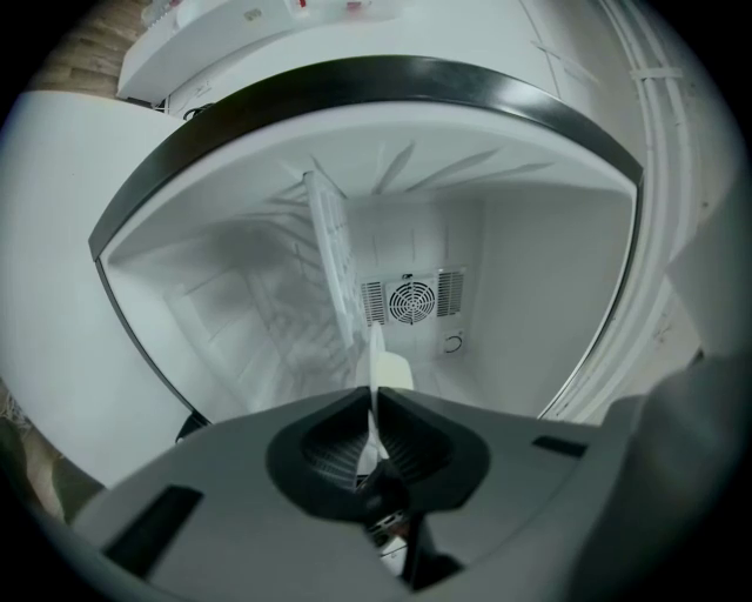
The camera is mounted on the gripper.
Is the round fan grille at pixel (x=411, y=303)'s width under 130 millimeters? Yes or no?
Yes.
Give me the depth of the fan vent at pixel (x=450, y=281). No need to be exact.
293 millimeters or so.
